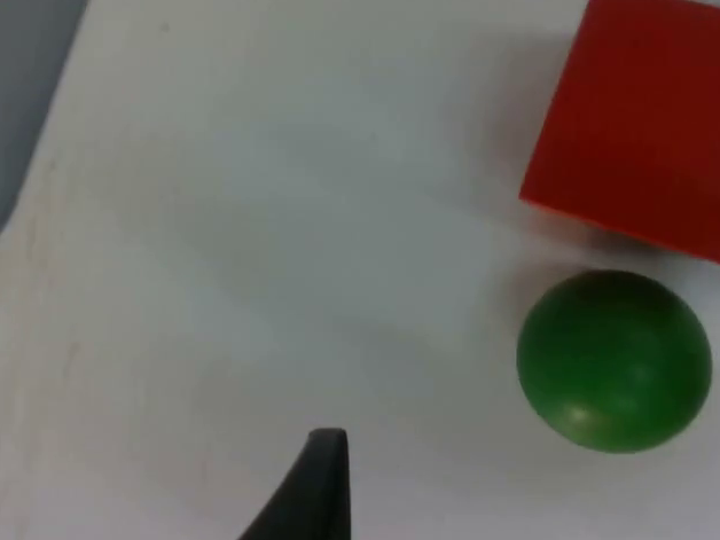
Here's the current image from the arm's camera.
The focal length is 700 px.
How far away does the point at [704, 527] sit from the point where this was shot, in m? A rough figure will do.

About 0.19 meters

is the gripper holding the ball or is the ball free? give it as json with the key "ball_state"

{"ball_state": "free"}

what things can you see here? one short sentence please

there's a red block, a green ball and a dark gripper tip over a pale surface.

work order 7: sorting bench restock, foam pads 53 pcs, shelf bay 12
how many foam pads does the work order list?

53 pcs

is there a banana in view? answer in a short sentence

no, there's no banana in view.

